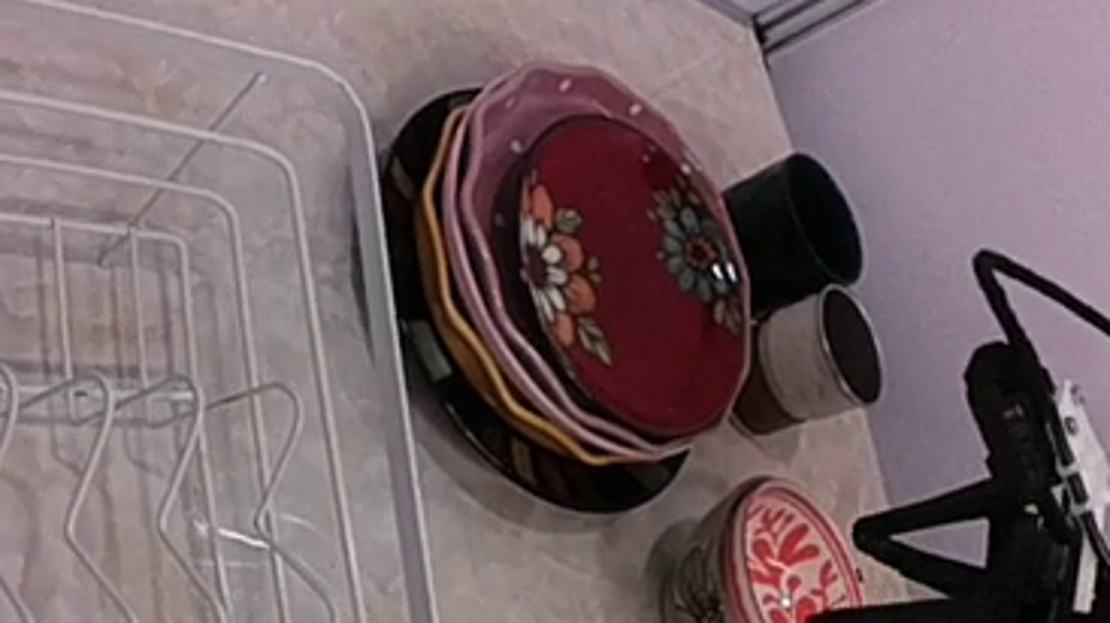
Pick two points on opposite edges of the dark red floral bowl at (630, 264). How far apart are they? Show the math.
True size ≈ 16.0 cm
Opposite edges: (549, 128), (719, 421)
Size in the image = √((719 - 549)² + (421 - 128)²) = 339 px
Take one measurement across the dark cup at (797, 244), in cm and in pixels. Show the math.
True size ≈ 7.8 cm
Opposite edges: (771, 168), (814, 291)
Size in the image = √((814 - 771)² + (291 - 168)²) = 130 px
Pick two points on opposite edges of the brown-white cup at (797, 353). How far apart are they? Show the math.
True size ≈ 6.6 cm
Opposite edges: (785, 310), (817, 417)
Size in the image = √((817 - 785)² + (417 - 310)²) = 112 px
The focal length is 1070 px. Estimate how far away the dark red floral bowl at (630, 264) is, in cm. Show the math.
Depth = focal length × true size / size in the image = 1070 × 16.0 / 339 = 50.5 cm
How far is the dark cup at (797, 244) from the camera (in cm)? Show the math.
Depth = focal length × true size / size in the image = 1070 × 7.8 / 130 = 64.2 cm
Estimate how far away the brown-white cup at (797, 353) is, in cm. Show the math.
Depth = focal length × true size / size in the image = 1070 × 6.6 / 112 = 63.1 cm
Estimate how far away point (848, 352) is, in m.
0.607
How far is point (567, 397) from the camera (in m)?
0.445
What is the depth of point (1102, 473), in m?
0.347
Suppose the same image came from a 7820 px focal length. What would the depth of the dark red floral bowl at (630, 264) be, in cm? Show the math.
Depth = focal length × true size / size in the image = 7820 × 16.0 / 339 = 369.1 cm
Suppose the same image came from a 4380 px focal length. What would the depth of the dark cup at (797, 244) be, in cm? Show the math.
Depth = focal length × true size / size in the image = 4380 × 7.8 / 130 = 262.8 cm
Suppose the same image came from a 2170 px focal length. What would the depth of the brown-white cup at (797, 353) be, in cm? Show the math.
Depth = focal length × true size / size in the image = 2170 × 6.6 / 112 = 127.9 cm
